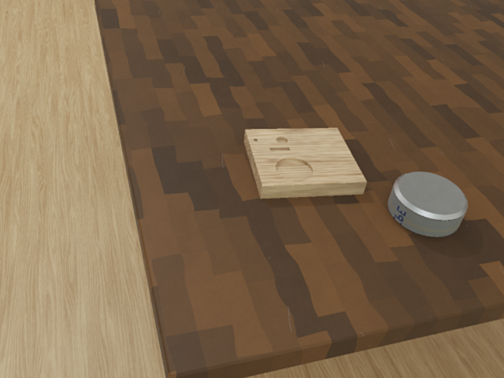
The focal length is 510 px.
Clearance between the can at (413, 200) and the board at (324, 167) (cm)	3.1
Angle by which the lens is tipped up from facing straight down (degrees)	51
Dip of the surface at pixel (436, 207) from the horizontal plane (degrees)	0
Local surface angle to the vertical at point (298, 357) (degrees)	0
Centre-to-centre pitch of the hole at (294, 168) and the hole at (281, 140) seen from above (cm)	6.2
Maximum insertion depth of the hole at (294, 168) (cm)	0.4
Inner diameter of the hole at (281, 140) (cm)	1.6
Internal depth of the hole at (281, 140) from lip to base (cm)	0.5
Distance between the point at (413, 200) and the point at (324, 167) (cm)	11.6
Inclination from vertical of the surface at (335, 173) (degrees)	90
